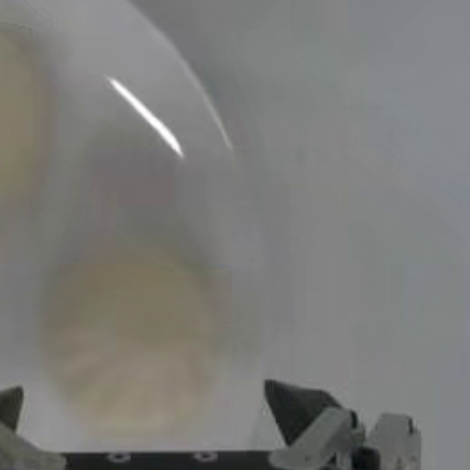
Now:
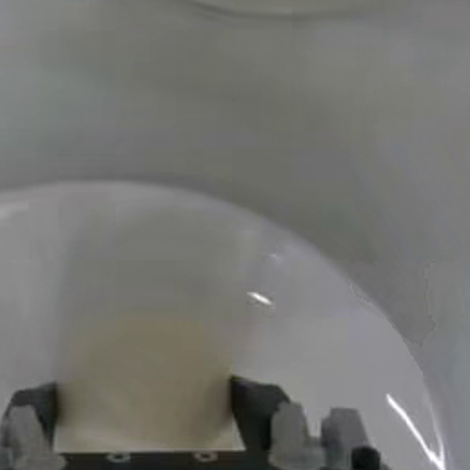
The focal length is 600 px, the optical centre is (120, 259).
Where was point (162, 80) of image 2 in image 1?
out of view
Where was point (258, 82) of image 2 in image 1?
out of view
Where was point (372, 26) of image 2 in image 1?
out of view
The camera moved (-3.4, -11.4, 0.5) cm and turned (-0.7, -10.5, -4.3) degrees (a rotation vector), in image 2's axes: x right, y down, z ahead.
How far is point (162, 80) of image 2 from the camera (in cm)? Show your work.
Same point in image 1: out of view, so can't triangulate
Depth by eye ≈ 24.9 cm
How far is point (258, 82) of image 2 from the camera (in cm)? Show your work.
Same point in image 1: out of view, so can't triangulate
Depth by eye ≈ 25.8 cm
